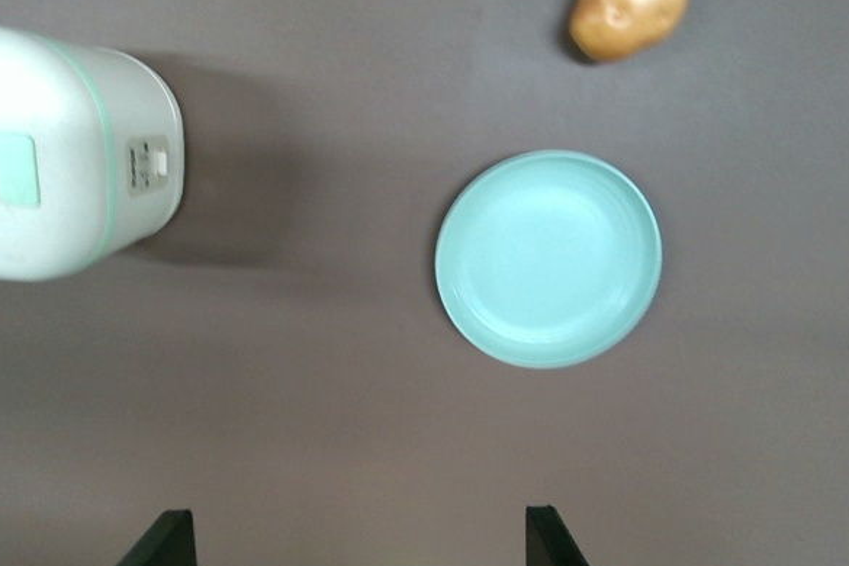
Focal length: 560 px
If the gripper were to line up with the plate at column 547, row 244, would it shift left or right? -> Right
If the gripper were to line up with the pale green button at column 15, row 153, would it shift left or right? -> Left
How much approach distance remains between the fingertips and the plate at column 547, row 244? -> 36.6 cm
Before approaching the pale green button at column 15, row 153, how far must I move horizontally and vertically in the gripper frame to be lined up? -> Left: 22.6 cm / up: 12.5 cm
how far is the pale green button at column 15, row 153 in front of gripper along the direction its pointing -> 19.8 cm
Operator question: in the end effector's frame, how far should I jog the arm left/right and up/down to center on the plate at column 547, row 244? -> Right: 14.1 cm / up: 6.7 cm
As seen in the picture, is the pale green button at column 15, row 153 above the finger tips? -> Yes
